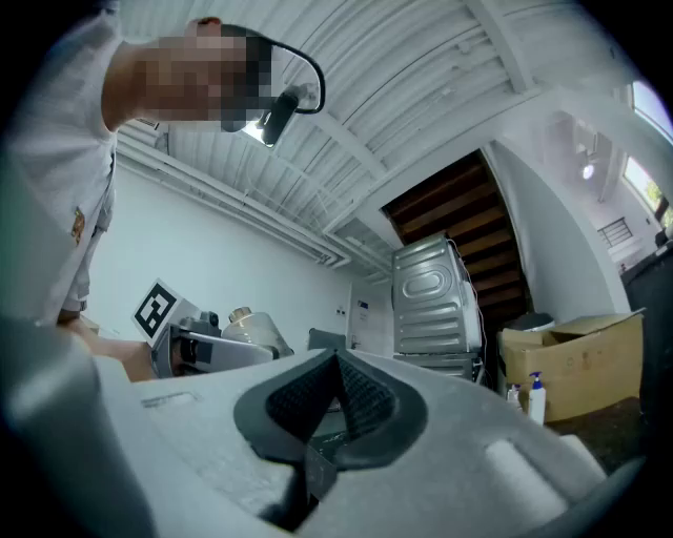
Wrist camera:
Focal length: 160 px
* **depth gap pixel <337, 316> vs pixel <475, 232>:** 1.18 meters.
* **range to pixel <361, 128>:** 1.24 meters.
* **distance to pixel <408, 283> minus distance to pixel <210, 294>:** -0.47 meters.
